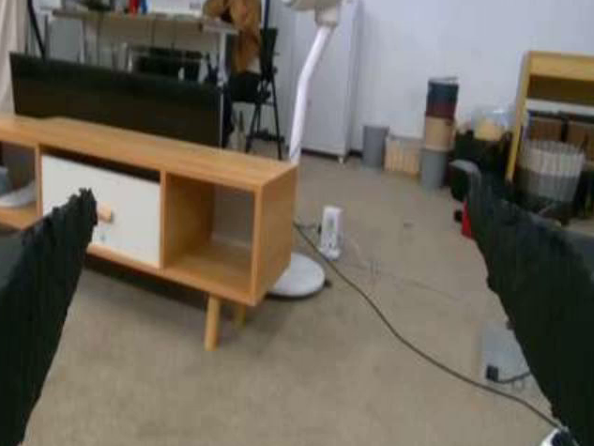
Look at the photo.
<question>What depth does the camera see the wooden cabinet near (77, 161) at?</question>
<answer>about 135 cm</answer>
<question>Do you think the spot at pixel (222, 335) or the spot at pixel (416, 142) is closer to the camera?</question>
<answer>the spot at pixel (222, 335)</answer>
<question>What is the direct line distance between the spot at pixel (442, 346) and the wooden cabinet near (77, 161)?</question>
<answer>about 121 cm</answer>
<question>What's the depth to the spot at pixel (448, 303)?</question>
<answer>about 176 cm</answer>
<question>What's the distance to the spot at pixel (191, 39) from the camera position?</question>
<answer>about 274 cm</answer>
